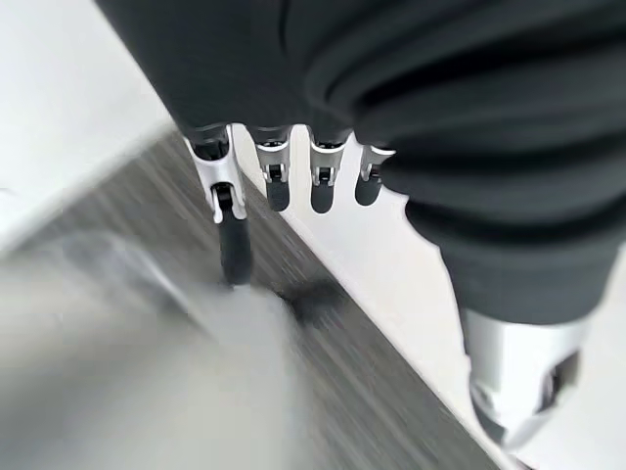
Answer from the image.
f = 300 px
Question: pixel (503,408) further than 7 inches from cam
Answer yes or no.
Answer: no

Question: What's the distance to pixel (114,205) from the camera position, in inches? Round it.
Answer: roughly 25 inches

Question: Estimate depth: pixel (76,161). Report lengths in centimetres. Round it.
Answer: roughly 58 centimetres

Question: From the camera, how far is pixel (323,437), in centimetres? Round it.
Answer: roughly 54 centimetres

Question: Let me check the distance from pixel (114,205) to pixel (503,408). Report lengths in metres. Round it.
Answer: roughly 0.73 metres

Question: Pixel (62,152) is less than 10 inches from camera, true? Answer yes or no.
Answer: no

